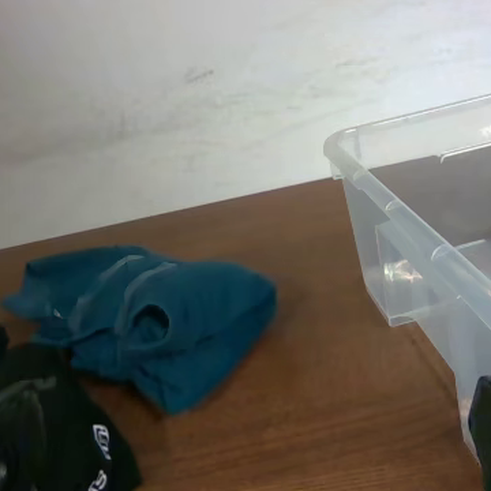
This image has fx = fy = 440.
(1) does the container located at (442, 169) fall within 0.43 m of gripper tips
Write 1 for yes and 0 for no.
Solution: 1
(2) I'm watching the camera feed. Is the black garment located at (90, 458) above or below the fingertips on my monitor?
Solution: below
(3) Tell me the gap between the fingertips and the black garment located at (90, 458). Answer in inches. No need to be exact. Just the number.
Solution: 8
